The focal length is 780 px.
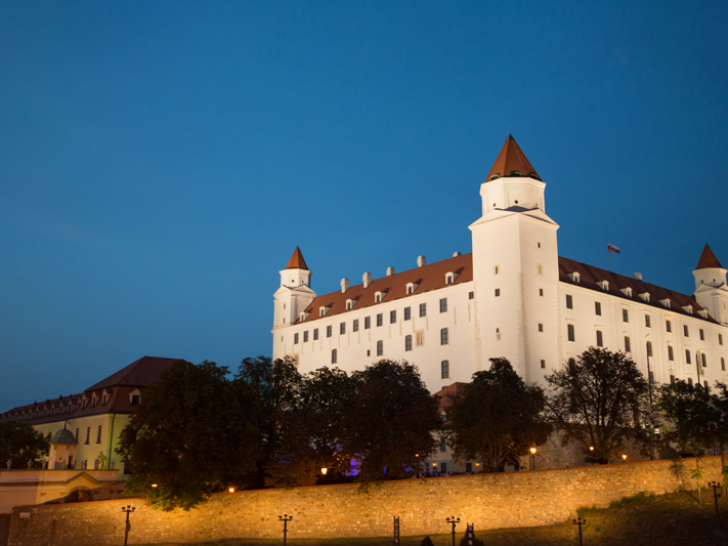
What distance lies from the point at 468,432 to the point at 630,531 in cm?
1377

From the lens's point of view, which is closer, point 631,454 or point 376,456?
point 376,456

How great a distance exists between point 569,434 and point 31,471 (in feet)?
118

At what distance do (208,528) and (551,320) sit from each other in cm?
3618

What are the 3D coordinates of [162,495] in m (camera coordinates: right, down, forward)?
(-11.10, 12.24, 42.96)

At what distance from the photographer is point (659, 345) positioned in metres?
79.8

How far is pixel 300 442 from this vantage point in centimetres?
4513

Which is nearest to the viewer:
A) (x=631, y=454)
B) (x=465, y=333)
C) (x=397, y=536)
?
(x=397, y=536)

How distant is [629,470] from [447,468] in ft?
77.8

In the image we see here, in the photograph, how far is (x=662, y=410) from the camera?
196ft

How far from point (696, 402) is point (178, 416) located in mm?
29761

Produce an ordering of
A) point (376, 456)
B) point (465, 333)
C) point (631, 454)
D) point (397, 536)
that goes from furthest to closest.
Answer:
1. point (465, 333)
2. point (631, 454)
3. point (376, 456)
4. point (397, 536)

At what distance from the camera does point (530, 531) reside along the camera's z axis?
3786 centimetres

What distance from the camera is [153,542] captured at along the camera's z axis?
43459 millimetres

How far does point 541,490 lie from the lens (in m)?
39.2

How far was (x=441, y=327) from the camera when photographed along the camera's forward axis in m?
73.4

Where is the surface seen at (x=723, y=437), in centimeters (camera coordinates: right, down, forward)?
(1873, 860, 4062)

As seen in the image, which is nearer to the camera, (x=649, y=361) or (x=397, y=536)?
(x=397, y=536)

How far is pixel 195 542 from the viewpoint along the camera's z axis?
43.1 metres

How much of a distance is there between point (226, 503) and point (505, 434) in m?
17.0

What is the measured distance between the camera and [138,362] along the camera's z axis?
6879 centimetres

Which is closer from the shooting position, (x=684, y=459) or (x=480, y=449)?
(x=684, y=459)

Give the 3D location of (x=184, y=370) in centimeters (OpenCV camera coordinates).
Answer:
(-1075, 584, 4683)
